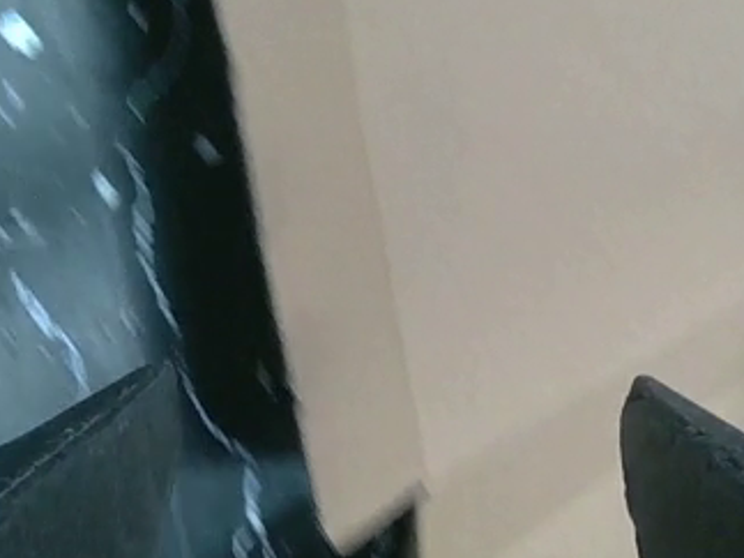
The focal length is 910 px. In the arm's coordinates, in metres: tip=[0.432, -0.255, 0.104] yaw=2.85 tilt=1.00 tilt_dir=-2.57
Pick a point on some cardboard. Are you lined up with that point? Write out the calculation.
Cardboard: pixel (563, 28)
Spot straight below the gripper: (137, 314)
Offset right in the picture ~ 0.154 m
Offset up in the picture ~ 0.073 m
Picture right, in the arm's axes = (cos(yaw), sin(yaw)) = (cos(2.85), sin(2.85)) = (-0.958, 0.287)
Picture up, in the arm's axes = (-sin(yaw), cos(yaw)) = (-0.287, -0.958)
Move = offset right * picture right + offset up * picture up = 0.154 * (-0.958, 0.287) + 0.073 * (-0.287, -0.958) = (-0.168, -0.026) m
New position = tip + move = (0.432, -0.255) + (-0.168, -0.026) = (0.264, -0.281) m
Distance to move = sqrt((-0.168)**2 + (-0.026)**2) = 0.170 m
Lined up (within 0.02 m)? 0.170 >= 0.02, so no
